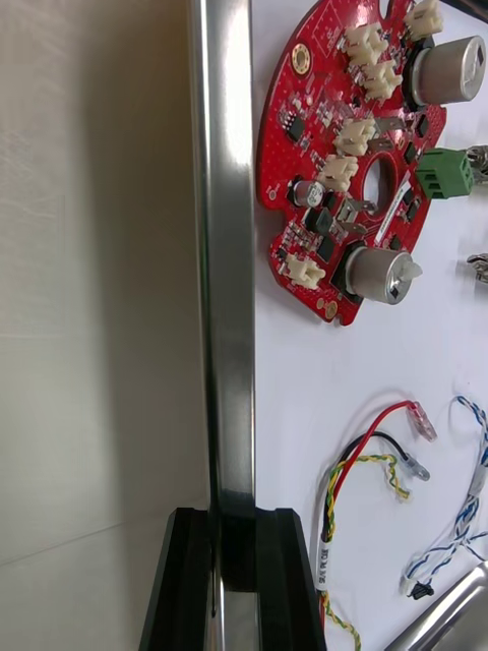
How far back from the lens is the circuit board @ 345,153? Depth: 13.6 cm.
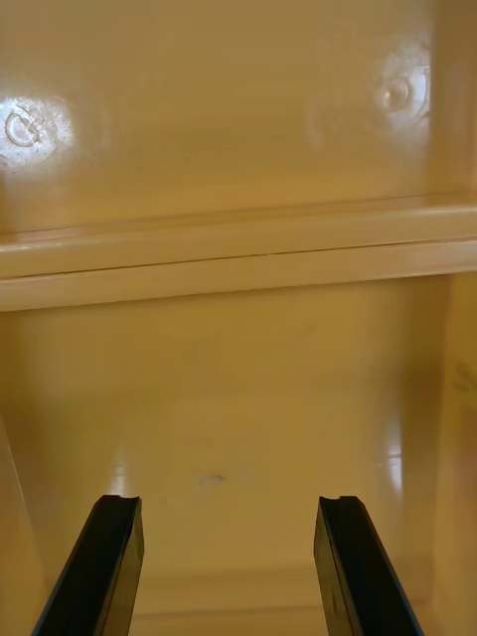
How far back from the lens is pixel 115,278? Depth: 17.7 cm.
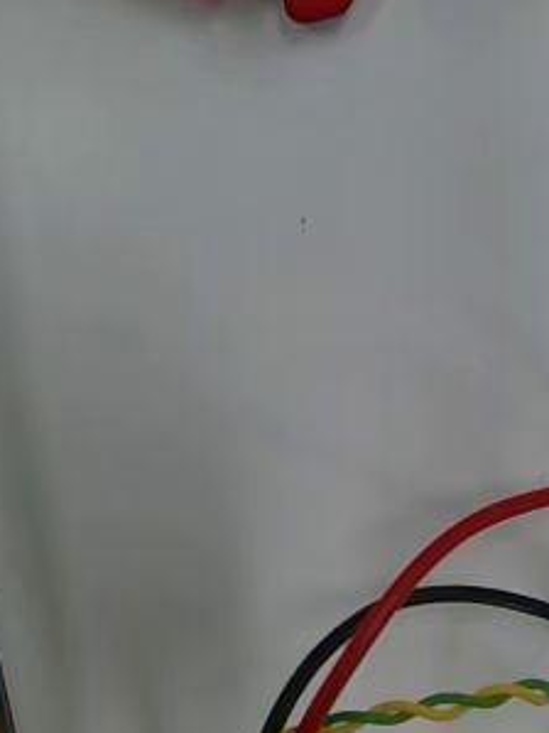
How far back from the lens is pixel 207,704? Depth: 12.1 cm.
